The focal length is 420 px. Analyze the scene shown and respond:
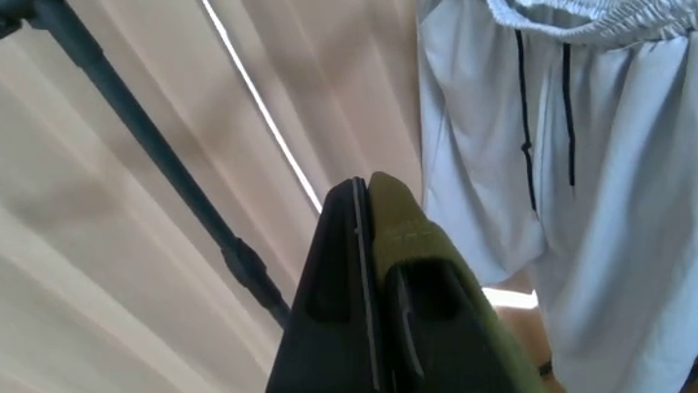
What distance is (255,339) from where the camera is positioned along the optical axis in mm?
849

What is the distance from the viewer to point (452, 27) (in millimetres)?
455

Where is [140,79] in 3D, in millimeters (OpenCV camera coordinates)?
(-246, -137, 486)

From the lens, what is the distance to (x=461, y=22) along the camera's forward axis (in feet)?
1.46

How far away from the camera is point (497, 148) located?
1.711ft

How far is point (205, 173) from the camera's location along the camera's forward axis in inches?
23.30

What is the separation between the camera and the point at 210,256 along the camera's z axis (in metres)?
0.67

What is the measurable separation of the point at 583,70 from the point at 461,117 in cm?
14.7

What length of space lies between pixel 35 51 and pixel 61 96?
51 millimetres

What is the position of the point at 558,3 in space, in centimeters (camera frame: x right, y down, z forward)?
(17.8, -16.4, 36.5)

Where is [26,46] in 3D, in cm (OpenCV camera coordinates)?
(-34.0, -15.8, 42.8)

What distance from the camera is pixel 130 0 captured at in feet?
1.43

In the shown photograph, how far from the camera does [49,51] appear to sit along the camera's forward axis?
440 mm

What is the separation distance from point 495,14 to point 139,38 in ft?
1.22

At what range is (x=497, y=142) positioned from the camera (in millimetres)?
515

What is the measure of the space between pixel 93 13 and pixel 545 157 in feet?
1.69

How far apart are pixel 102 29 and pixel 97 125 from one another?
0.378 ft

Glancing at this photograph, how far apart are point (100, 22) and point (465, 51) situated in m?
0.39
